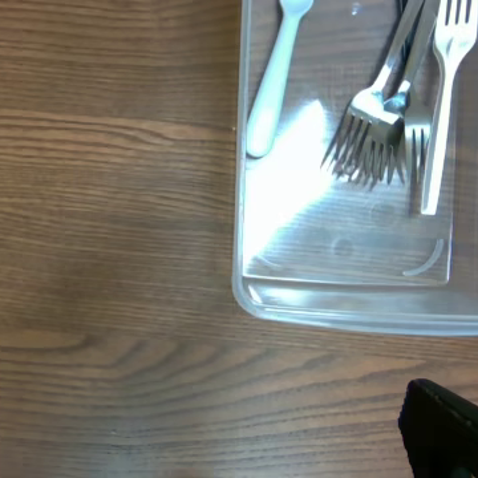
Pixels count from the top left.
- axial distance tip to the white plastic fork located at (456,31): 27.6 cm.
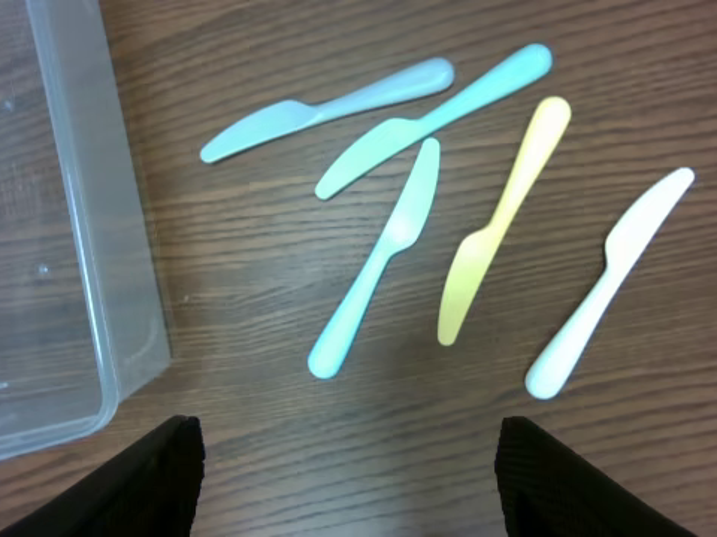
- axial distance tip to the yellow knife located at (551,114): 24.9 cm.
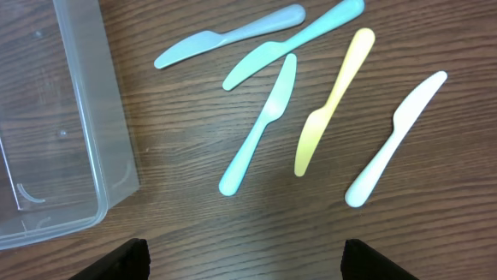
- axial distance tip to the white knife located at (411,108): 22.0 cm.
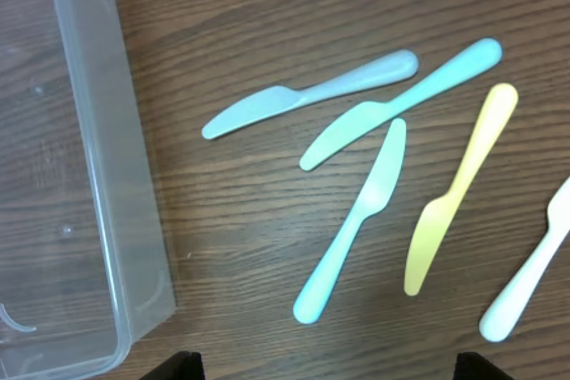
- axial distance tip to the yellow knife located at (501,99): 24.9 cm.
